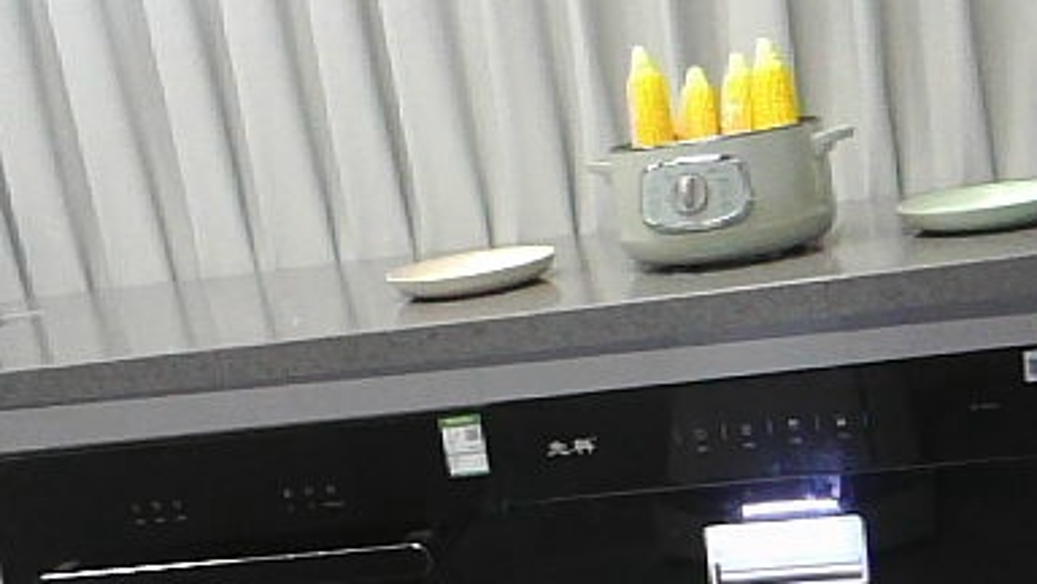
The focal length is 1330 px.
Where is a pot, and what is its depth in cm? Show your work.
Location: (725, 198)
Opposite edges: (619, 213), (830, 180)
Size in the image = sqrt((830 - 619)^2 + (213 - 180)^2) = 214 px
True size: about 22.9 cm
Distance from the camera = focal length * true size / size in the image = 1330 * 22.9 / 214 = 142.3 cm
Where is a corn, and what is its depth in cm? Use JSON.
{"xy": [646, 90], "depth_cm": 148.9}
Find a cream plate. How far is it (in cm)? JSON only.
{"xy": [984, 206], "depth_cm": 137.2}
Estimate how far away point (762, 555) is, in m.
1.378
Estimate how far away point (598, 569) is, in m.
1.409
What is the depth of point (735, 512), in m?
1.368
